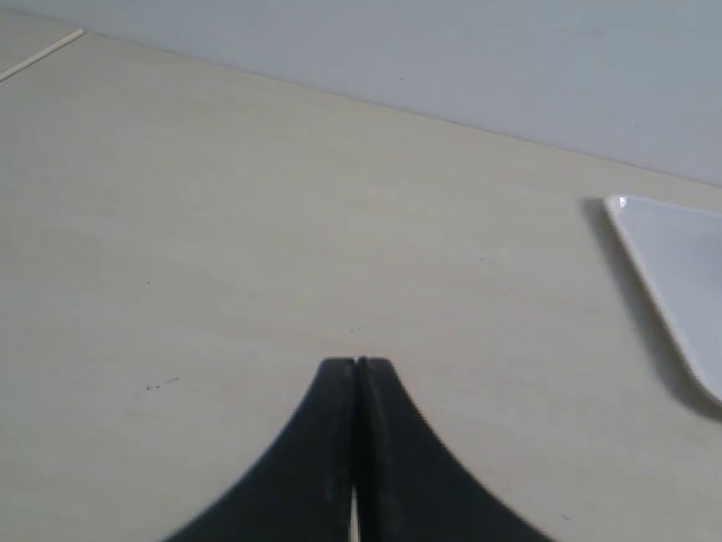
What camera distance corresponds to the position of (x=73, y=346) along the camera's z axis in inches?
12.90

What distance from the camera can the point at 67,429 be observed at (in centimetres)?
29.0

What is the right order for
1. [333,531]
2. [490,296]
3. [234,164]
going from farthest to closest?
1. [234,164]
2. [490,296]
3. [333,531]

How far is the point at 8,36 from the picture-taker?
0.603m

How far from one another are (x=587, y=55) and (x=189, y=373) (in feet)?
1.625

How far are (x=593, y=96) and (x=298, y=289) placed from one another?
0.408 meters

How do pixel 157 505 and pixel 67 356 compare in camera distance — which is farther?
pixel 67 356

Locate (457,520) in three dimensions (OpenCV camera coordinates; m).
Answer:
(0.010, 0.027, 0.068)

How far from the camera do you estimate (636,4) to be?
568 millimetres

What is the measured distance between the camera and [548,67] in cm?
61.4

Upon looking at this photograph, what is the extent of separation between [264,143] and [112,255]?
7.83 inches

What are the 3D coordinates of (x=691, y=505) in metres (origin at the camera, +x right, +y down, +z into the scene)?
(0.172, 0.122, 0.330)

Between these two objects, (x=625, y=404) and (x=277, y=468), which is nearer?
(x=277, y=468)

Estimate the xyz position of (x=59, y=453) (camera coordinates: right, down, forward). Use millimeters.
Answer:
(-135, 81, 280)

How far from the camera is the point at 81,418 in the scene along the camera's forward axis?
29.6cm

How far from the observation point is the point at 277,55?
0.644 meters

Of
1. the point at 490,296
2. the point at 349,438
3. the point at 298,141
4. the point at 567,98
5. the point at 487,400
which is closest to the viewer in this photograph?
the point at 349,438

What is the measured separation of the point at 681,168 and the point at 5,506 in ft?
2.196

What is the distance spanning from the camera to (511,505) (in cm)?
30.8

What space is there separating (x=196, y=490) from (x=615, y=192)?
493 mm

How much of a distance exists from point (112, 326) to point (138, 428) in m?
0.071

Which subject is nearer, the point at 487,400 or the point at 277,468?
the point at 277,468

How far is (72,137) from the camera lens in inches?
19.05
